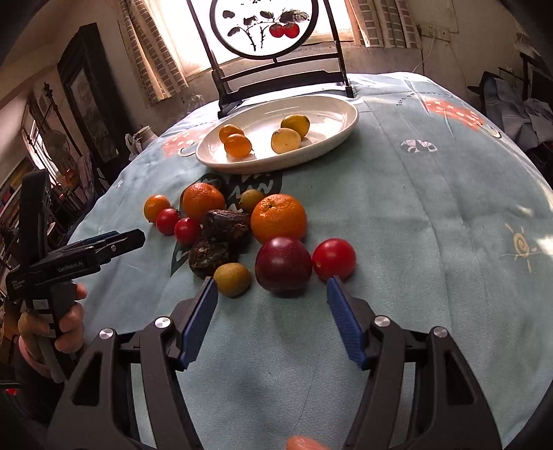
Find the depth of the surface at (251, 133). A rough figure will do.

Approximately 36 centimetres.

Now determine: the surface at (368, 332) or the surface at (177, 279), which is farther from the camera?

The surface at (177, 279).

distance from the surface at (177, 279) to the surface at (368, 332)? A rough figure will do.

Approximately 17 centimetres.

